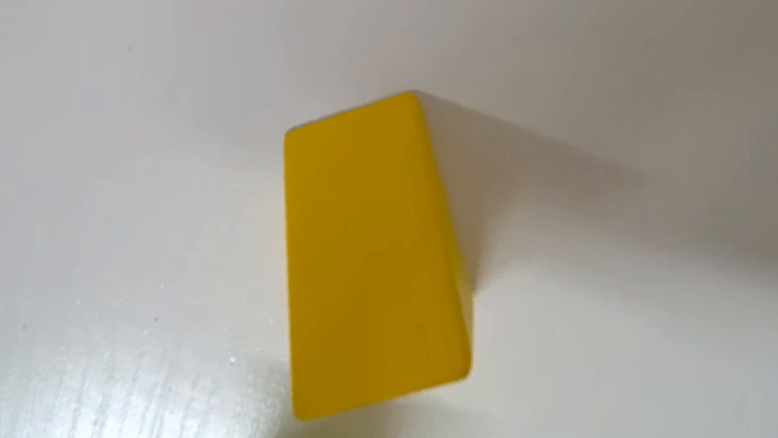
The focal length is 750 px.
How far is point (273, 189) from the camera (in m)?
0.16
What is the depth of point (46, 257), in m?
0.17
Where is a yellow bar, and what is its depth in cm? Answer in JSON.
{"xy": [381, 294], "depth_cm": 12.4}
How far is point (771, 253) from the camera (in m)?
0.14
